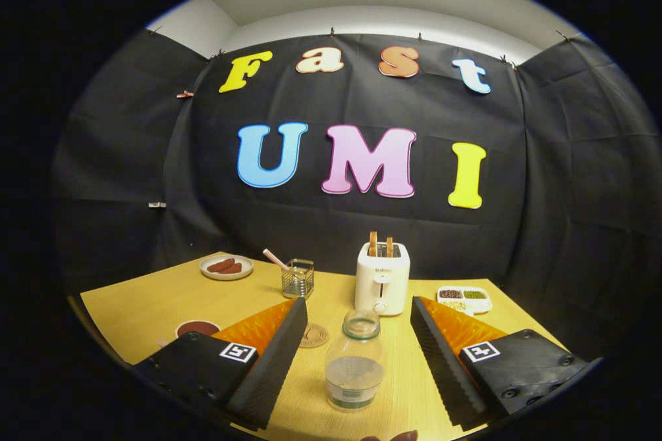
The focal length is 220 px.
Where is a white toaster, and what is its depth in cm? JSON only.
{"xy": [381, 270], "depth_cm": 42.4}
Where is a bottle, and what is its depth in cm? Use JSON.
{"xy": [354, 361], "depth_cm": 15.0}
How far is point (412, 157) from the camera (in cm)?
75.5
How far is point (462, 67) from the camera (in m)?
0.719
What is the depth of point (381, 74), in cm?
75.5
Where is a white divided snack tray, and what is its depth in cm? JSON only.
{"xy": [477, 305], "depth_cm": 43.6}
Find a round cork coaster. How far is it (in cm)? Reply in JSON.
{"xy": [313, 339], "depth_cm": 30.4}
